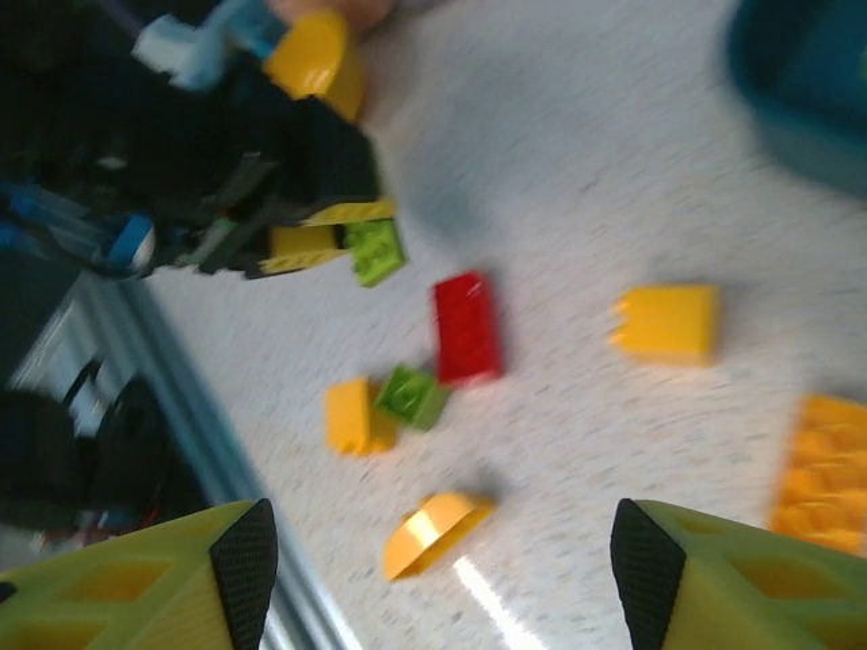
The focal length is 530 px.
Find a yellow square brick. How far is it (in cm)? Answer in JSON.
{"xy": [669, 321], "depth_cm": 24.0}
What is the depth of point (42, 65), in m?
0.168
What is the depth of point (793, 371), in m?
0.237
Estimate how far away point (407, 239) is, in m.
0.376
